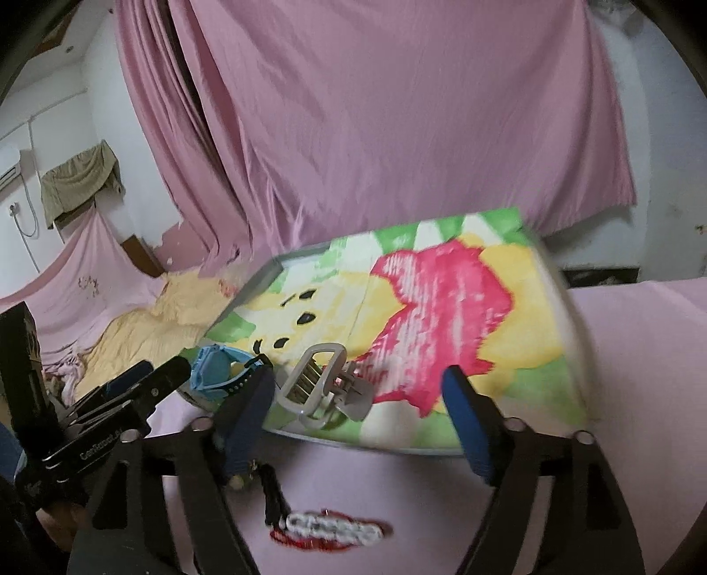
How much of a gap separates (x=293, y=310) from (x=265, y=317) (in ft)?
0.135

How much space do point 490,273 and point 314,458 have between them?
0.227 meters

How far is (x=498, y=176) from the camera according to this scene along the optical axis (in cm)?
73.6

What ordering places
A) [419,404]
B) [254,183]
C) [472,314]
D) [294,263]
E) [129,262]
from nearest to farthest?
[419,404], [472,314], [294,263], [254,183], [129,262]

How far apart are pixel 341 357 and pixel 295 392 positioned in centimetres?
4.3

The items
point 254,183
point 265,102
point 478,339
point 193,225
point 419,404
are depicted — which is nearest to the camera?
point 419,404

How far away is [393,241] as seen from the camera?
0.322 meters

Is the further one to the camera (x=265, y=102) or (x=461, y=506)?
(x=265, y=102)

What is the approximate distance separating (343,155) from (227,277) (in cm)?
79.9

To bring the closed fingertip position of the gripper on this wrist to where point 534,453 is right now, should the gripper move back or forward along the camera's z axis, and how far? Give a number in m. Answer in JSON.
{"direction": "back", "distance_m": 0.074}

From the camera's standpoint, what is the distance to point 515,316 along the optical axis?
0.199 meters

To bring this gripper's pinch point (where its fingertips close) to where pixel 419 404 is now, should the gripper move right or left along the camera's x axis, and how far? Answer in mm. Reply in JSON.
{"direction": "right", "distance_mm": 42}

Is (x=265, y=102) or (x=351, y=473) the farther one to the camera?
(x=265, y=102)

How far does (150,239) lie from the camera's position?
73.05 inches

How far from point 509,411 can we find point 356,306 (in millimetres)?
183

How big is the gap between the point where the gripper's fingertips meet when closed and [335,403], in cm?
5.9

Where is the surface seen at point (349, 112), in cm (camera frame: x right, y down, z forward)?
(-2.1, -61.6, 74.8)

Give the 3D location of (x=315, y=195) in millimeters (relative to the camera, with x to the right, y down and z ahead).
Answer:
(-142, -363, 901)

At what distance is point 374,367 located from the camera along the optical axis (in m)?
0.210

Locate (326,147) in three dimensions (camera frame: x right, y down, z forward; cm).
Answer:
(-9.9, -51.6, 82.7)

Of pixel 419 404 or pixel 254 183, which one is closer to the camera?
pixel 419 404

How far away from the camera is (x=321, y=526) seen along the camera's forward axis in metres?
0.121

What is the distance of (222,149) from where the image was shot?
0.894 meters

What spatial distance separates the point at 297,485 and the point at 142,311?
198.6 centimetres

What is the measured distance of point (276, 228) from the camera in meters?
0.887

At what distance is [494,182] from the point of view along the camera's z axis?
0.753 m

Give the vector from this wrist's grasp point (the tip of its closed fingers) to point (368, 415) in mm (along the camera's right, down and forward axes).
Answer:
(8, 45, 48)
